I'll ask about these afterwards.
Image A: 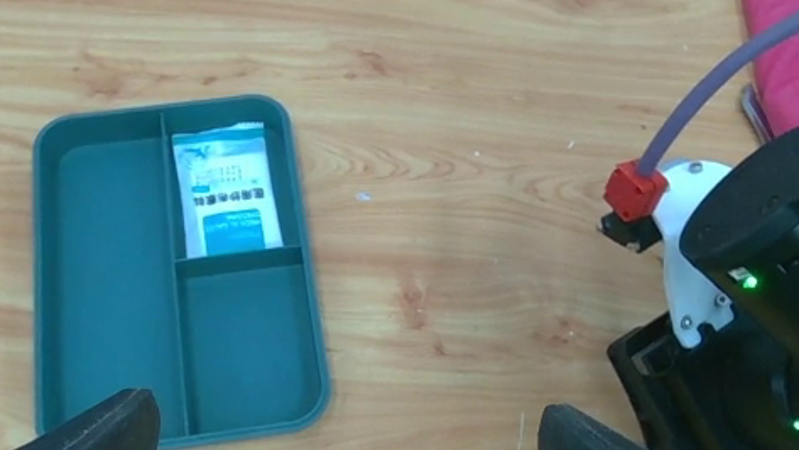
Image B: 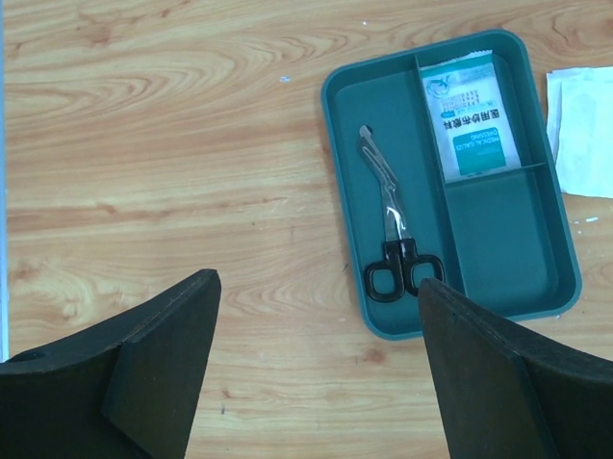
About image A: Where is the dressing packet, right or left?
left
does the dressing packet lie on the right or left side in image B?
right
